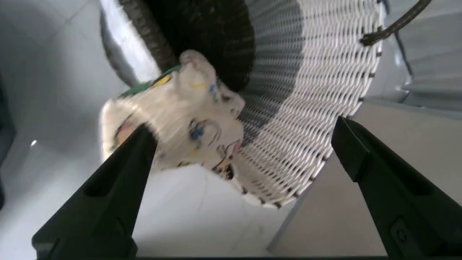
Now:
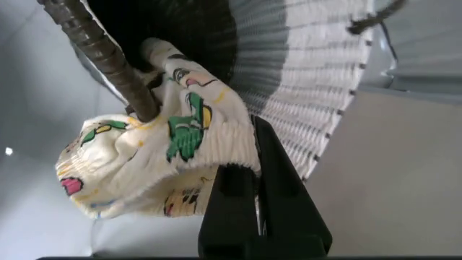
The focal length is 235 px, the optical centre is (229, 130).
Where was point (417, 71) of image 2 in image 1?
[433, 88]
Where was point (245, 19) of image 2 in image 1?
[264, 28]
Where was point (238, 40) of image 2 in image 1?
[255, 48]
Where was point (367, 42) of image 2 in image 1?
[377, 53]
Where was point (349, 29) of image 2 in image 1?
[360, 41]
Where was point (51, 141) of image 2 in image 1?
[76, 134]
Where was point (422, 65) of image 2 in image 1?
[438, 81]
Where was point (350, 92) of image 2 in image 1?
[359, 98]
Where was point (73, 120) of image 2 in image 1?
[97, 116]
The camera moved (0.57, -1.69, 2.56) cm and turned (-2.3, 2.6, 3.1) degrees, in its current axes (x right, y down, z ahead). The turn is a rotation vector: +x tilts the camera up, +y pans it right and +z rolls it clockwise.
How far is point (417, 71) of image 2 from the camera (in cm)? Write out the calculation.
In image 1: (433, 88)
Lens distortion: small
Corrected for the turn = (433, 88) rotated by (2.3, -2.6, -3.1) degrees = (414, 70)
Parallax in x = 414 − 417 = -3 px, too small to triangulate
Depth ≈ 110.0 cm
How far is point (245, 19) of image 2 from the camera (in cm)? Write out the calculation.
In image 1: (264, 28)
Lens distortion: small
Corrected for the turn = (264, 28) rotated by (2.3, -2.6, -3.1) degrees = (248, 16)
Parallax in x = 248 − 245 = 3 px, too small to triangulate
Depth ≈ 48.6 cm
